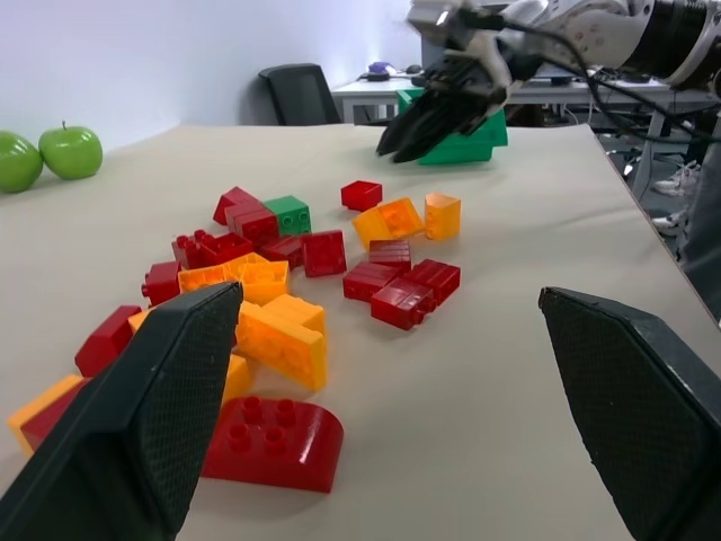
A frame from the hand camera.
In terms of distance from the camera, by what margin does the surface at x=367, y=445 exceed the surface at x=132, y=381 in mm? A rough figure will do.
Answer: By about 142 mm.
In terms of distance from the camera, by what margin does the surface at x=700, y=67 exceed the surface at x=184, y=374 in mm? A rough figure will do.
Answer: By about 269 mm.
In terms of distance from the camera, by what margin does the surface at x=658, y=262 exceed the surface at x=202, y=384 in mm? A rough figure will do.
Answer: By about 253 mm.
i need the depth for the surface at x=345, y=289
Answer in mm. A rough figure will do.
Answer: I'd say 309 mm.
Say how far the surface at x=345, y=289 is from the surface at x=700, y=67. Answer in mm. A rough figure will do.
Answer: Roughly 324 mm in a straight line.
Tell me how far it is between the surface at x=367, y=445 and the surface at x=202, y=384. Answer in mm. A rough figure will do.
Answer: approx 143 mm
